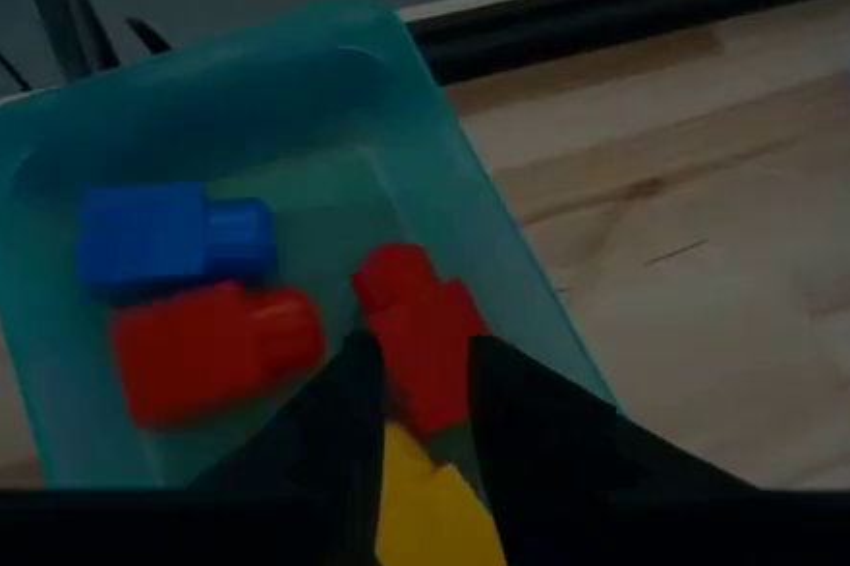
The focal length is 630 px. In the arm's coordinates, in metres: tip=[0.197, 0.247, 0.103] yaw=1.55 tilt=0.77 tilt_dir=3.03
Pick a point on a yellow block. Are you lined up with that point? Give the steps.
Yellow block: pixel (427, 520)
Going straight down, the gripper lands at: (377, 443)
Error right in the image: about 0.010 m
Error up in the image: about -0.024 m
Image right, in the arm's axes = (cos(yaw), sin(yaw)) = (cos(1.55), sin(1.55)) = (0.021, 1.000)
Image up, in the arm's axes = (-sin(yaw), cos(yaw)) = (-1.000, 0.021)
Move = error right * image right + error up * image up = 0.010 * (0.021, 1.000) + (-0.024) * (-1.000, 0.021) = (0.024, 0.009) m
Goal = tip + move = (0.197, 0.247) + (0.024, 0.009) = (0.221, 0.256) m
Length of the move = sqrt(0.024^2 + 0.009^2) = 0.026 m
Lined up (within 0.02 m)? 0.026 >= 0.02, so no
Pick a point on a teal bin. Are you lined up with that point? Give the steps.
Teal bin: pixel (12, 165)
Going straight down, the gripper lands at: (377, 443)
Error right in the image: about -0.106 m
Error up in the image: about 0.067 m
Image right, in the arm's axes = (cos(yaw), sin(yaw)) = (cos(1.55), sin(1.55)) = (0.021, 1.000)
Image up, in the arm's axes = (-sin(yaw), cos(yaw)) = (-1.000, 0.021)
Move = error right * image right + error up * image up = -0.106 * (0.021, 1.000) + 0.067 * (-1.000, 0.021) = (-0.069, -0.105) m
Goal = tip + move = (0.197, 0.247) + (-0.069, -0.105) = (0.128, 0.142) m
Length of the move = sqrt((-0.069)^2 + (-0.105)^2) = 0.126 m
Lined up (within 0.02 m)? 0.126 >= 0.02, so no
